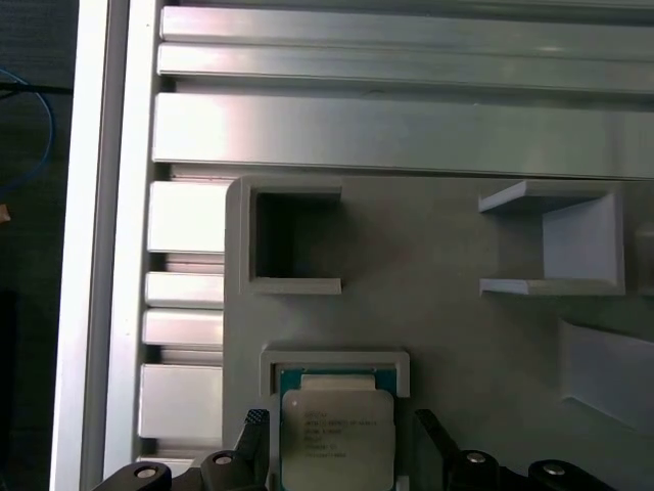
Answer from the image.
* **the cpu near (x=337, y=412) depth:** 15 centimeters
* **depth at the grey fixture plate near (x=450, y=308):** 17 centimeters
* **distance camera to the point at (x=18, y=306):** 102 centimeters
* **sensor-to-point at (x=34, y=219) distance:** 103 centimeters
